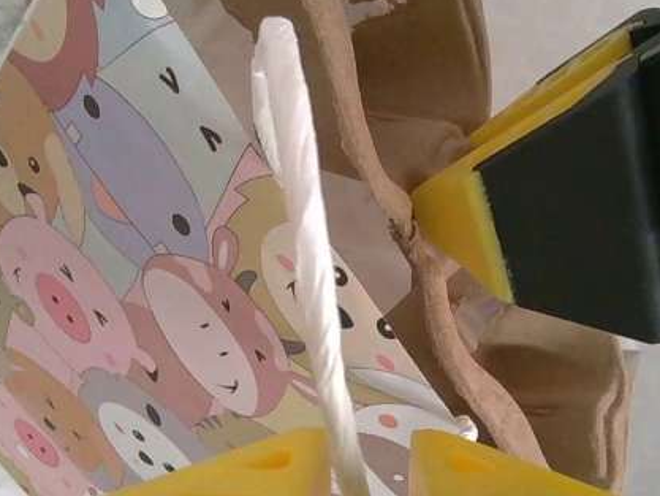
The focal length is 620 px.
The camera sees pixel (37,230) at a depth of 20.0 cm.
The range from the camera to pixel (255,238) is 15.1 cm.
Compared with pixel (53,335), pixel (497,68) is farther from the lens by 38.7 cm.
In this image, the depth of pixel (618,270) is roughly 12.8 cm.
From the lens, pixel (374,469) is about 17.2 cm away.
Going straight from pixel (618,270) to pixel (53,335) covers 19.1 cm.
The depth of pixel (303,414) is 17.5 cm.
